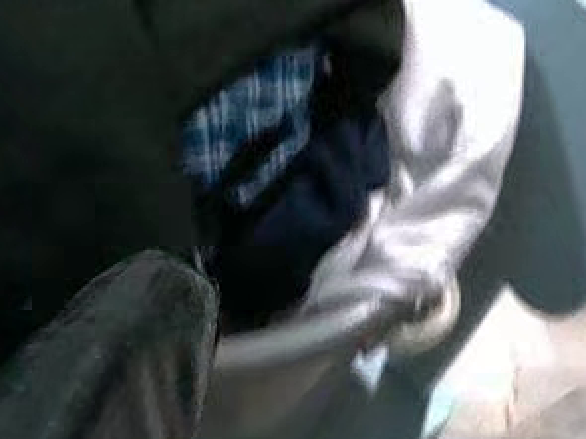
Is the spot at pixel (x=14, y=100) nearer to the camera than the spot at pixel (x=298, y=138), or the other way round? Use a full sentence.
The nearer to the camera, of the spot at pixel (x=298, y=138) and the spot at pixel (x=14, y=100), is the spot at pixel (x=14, y=100).
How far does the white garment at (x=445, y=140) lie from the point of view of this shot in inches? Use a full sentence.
From where the picture was taken, the white garment at (x=445, y=140) is about 16.1 inches away.
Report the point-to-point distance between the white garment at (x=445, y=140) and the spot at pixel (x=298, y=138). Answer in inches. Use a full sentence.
Taking depth into account, the white garment at (x=445, y=140) and the spot at pixel (x=298, y=138) are 3.6 inches apart.
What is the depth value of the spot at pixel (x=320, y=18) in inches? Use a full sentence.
The image puts the spot at pixel (x=320, y=18) at a depth of 13.4 inches.
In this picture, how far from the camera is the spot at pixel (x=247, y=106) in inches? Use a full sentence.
From the lens, the spot at pixel (x=247, y=106) is about 12.5 inches away.
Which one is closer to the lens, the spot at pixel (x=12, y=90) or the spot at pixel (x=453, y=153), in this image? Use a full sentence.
Out of the spot at pixel (x=12, y=90) and the spot at pixel (x=453, y=153), closest to the camera is the spot at pixel (x=12, y=90).
